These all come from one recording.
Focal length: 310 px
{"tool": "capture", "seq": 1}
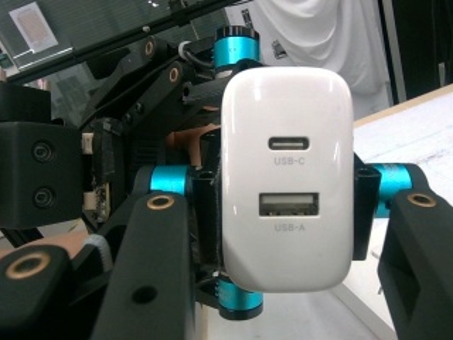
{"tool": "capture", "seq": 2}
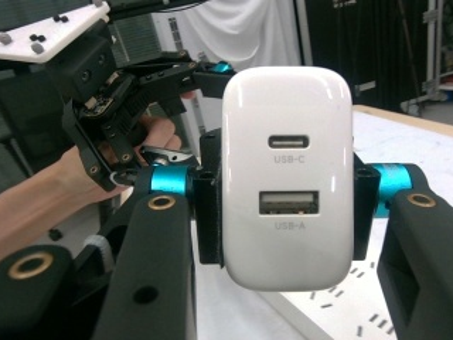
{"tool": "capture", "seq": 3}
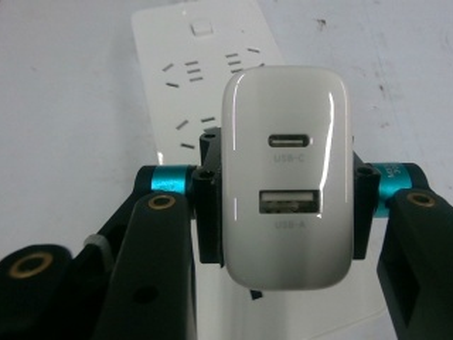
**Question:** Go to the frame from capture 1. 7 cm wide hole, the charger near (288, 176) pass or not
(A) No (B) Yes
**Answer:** B

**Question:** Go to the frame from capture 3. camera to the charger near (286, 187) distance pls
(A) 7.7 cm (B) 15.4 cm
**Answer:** A

